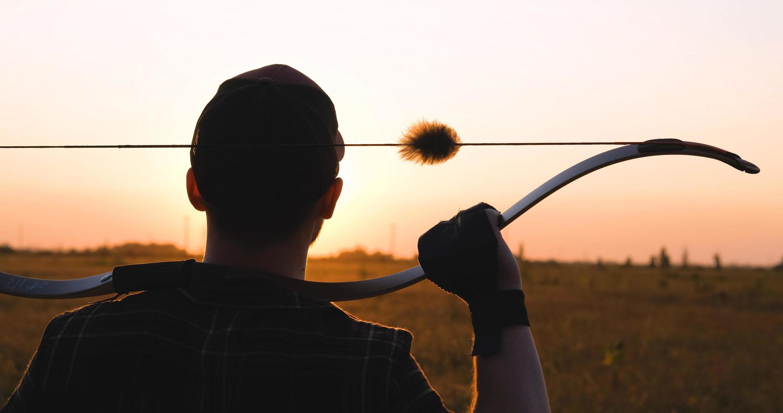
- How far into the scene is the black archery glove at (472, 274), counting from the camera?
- approx. 102.6 centimetres
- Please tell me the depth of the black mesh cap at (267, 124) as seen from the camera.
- approx. 102.7 centimetres
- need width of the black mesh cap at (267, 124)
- approx. 17.1 centimetres
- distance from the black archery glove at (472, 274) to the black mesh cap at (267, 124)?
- approx. 28.5 centimetres
